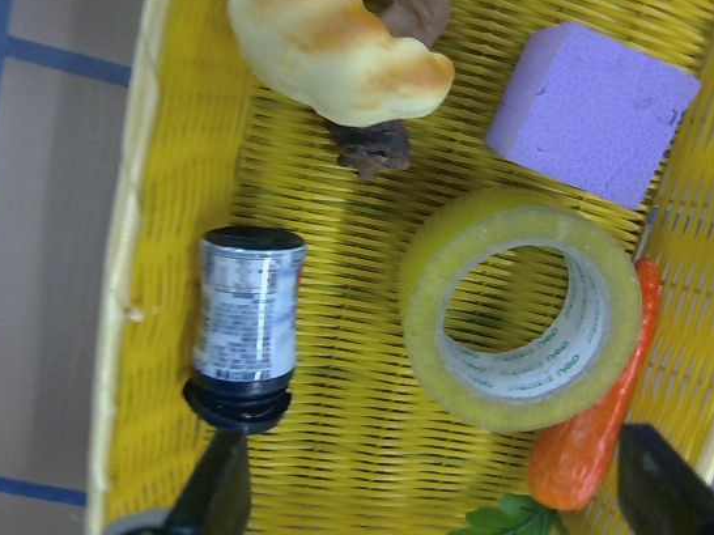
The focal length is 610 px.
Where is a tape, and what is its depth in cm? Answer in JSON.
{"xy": [528, 387], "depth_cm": 29.6}
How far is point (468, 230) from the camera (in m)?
0.265
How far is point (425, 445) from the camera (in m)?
0.351
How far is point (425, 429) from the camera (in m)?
0.348
